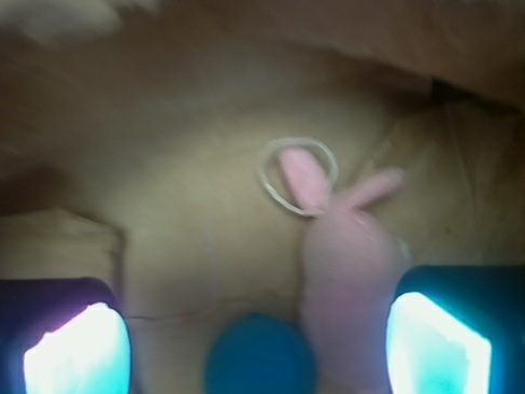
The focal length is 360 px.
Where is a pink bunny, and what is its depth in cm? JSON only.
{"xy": [343, 275], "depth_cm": 11.5}
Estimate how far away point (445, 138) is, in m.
0.14
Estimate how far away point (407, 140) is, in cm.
14.3
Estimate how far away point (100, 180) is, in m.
0.14
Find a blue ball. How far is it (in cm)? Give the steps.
Pixel: (261, 375)
Edges: (203, 372), (316, 372)
Apparent size = 316 - 203 = 113 px
Physical size ~ 3.8 cm
Depth = focal length * physical size / apparent size = 360 * 3.8 / 113 = 12.1 cm
